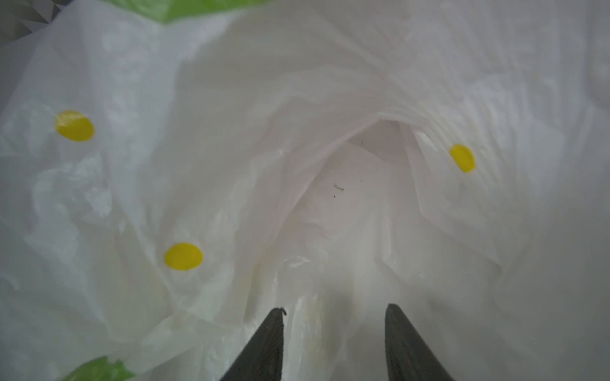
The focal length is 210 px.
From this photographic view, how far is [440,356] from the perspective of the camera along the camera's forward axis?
12.3 cm

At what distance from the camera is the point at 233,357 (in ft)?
0.394

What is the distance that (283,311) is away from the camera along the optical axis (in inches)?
5.23

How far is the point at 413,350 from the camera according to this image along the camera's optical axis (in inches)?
2.58

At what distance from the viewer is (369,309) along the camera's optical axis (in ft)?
0.466

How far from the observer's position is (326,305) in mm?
142

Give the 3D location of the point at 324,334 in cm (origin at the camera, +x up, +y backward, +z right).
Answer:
(-8.3, -13.5, 0.9)

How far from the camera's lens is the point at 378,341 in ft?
0.432

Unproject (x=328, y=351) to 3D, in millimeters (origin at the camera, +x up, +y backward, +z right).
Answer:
(-91, -132, 12)

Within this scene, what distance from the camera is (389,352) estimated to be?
8.4cm

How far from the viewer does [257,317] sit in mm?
129

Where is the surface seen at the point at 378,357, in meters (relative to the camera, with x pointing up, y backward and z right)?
(-0.090, -0.126, 0.041)
